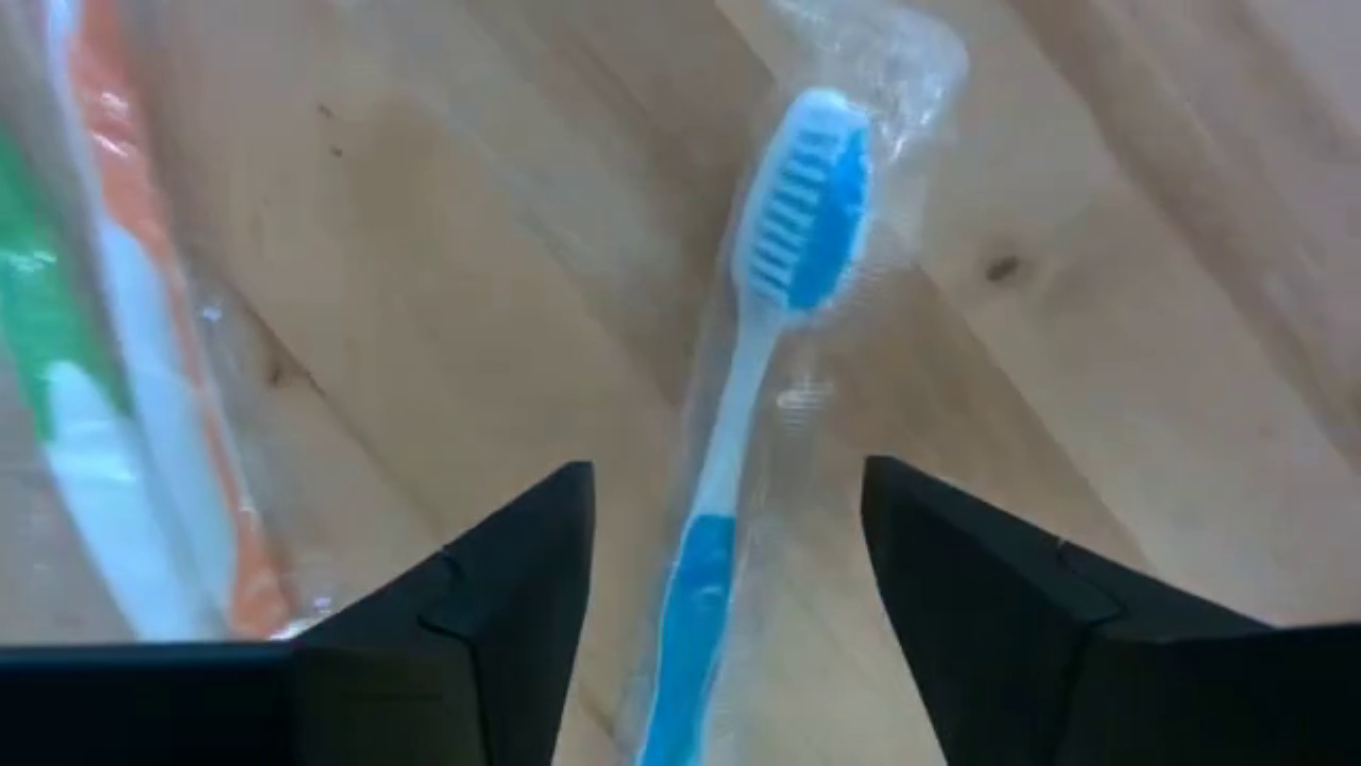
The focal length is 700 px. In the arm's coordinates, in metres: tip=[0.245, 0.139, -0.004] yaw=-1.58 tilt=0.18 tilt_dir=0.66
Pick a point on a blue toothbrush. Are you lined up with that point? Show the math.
Blue toothbrush: at (745, 362)
Spot straight below the gripper: (744, 478)
Error right in the image ≈ 0.000 m
Error up in the image ≈ 0.019 m
Image right, in the arm's axes = (cos(yaw), sin(yaw)) = (cos(-1.58), sin(-1.58)) = (-0.009, -1.000)
Image up, in the arm's axes = (-sin(yaw), cos(yaw)) = (1.000, -0.009)
Move = error right × image right + error up × image up = 0.000 × (-0.009, -1.000) + 0.019 × (1.000, -0.009) = (0.019, 0.000) m
Target = tip + move = (0.245, 0.139) + (0.019, 0.000) = (0.264, 0.139) m
Distance to move = √(0.019² + 0.000²) = 0.019 m
Lined up (within 0.02 m)? 0.019 < 0.02, so yes
